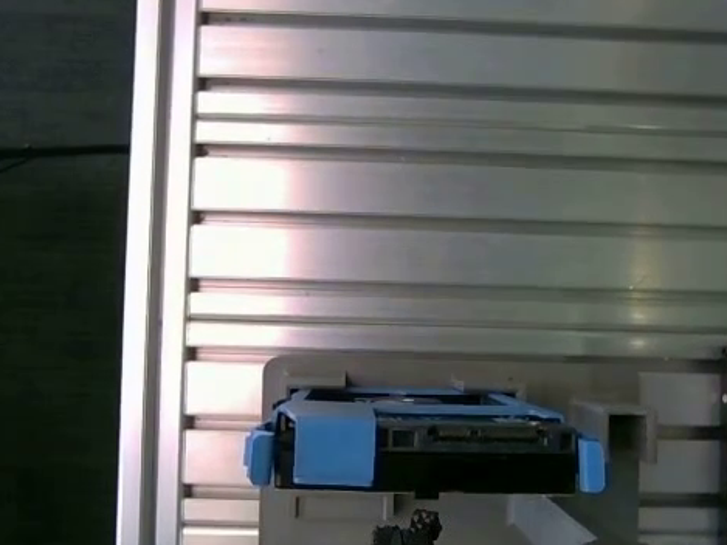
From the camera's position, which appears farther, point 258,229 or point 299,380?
point 258,229

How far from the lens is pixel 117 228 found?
1.16 m

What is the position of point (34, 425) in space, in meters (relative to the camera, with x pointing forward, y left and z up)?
(1.127, 0.616, -0.286)

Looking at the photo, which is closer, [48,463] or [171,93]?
[171,93]

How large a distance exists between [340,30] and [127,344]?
0.22 metres

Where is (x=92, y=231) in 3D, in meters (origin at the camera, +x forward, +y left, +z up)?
(1.163, 0.513, 0.077)

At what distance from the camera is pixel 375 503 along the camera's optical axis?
33.0 centimetres

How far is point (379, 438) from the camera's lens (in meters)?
0.20

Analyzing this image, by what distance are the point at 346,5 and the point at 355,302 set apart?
176mm

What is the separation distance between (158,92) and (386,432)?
10.36 inches

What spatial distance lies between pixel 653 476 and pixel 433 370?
144 mm

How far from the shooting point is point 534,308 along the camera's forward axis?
14.04 inches

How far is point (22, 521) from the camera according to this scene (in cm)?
110.7

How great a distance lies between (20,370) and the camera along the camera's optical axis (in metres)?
1.14

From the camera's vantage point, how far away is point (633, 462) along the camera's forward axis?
0.34 meters

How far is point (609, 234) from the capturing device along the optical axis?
36.2 centimetres

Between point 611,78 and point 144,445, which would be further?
point 611,78
